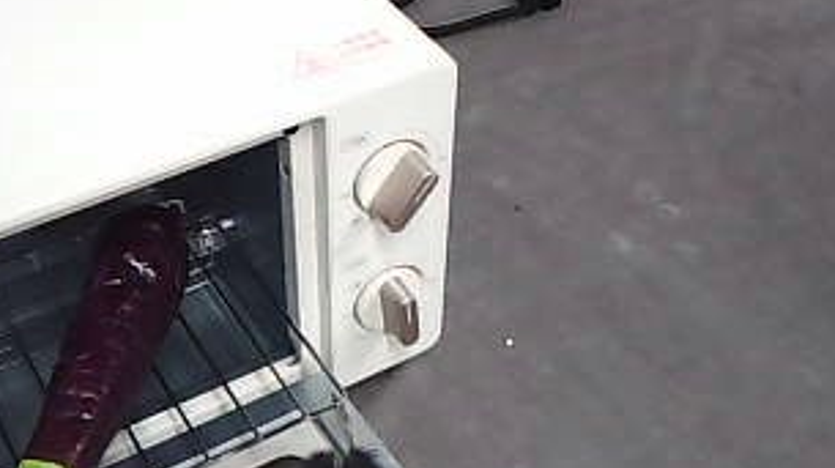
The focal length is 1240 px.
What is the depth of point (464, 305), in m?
0.691
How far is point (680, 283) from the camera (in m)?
0.699
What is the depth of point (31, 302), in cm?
64.6
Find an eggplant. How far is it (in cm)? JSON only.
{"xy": [132, 294], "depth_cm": 52.9}
